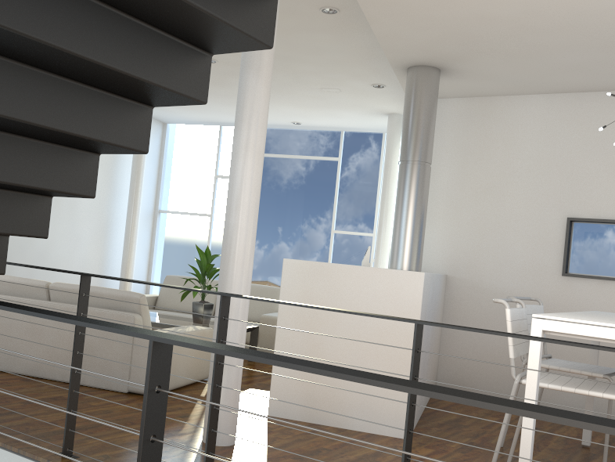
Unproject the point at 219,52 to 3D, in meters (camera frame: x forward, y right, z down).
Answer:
(2.28, -0.29, -0.58)

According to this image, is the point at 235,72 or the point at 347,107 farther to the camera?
the point at 347,107

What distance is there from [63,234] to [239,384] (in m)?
4.52

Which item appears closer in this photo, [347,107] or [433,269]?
[433,269]

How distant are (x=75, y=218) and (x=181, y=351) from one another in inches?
141

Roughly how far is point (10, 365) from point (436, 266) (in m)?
3.09

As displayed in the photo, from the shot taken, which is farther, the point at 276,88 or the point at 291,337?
the point at 276,88

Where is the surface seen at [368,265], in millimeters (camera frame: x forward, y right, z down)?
(5079, 441, 255)

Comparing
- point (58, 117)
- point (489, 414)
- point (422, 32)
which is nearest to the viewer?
point (58, 117)

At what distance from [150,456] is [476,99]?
472 centimetres

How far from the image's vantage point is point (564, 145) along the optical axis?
16.3 feet

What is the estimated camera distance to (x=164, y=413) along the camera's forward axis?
1067mm

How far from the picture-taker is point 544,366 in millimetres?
3477

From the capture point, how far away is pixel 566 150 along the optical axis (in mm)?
4947

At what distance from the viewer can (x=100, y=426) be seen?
310 centimetres

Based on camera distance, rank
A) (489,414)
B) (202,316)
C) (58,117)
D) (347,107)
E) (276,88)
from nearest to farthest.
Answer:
(58,117)
(489,414)
(202,316)
(276,88)
(347,107)

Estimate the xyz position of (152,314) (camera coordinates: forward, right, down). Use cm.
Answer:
(557, -125, 68)

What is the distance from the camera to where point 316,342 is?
364 cm

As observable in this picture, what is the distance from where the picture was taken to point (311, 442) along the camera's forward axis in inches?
127

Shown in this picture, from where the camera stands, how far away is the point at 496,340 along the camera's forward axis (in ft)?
16.6

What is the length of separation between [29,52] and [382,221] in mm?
5392

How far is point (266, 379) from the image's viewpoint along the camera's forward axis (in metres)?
4.76

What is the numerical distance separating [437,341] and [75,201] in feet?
13.5
